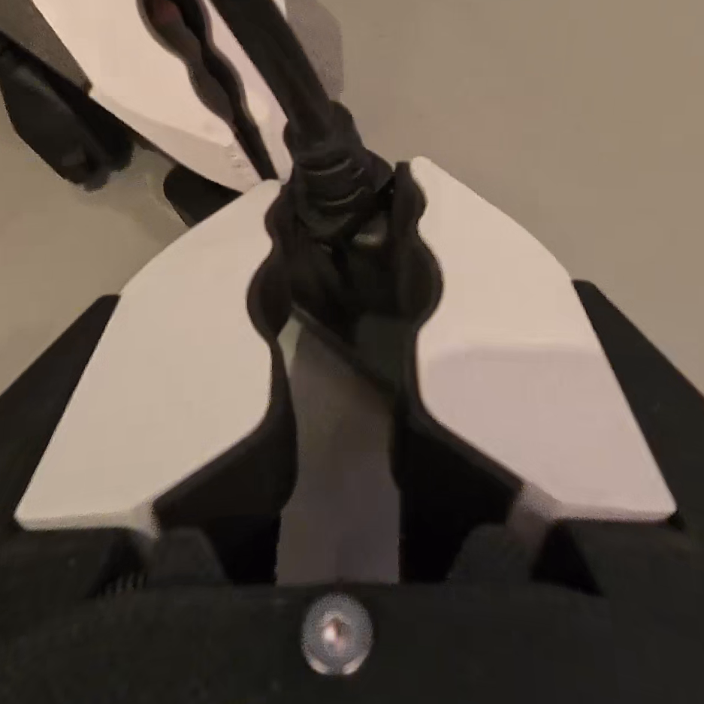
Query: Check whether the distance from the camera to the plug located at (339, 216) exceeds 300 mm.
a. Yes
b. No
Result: b. No
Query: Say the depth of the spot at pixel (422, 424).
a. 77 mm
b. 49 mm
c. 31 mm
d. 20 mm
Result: a. 77 mm
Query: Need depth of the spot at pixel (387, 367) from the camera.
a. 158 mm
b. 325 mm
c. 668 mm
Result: a. 158 mm
